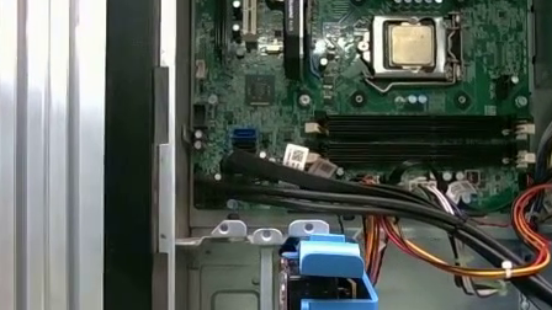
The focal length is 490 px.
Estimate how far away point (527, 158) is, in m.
0.331
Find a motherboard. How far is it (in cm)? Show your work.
Pixel: (361, 42)
Opposite edges: (194, 63), (529, 63)
Apparent span = 529 - 194 = 335 px
Actual span ≈ 24.3 cm
Depth = focal length · actual span / apparent span = 490 · 24.3 / 335 = 35.5 cm
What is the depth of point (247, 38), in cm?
34.5
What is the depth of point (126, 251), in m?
0.191
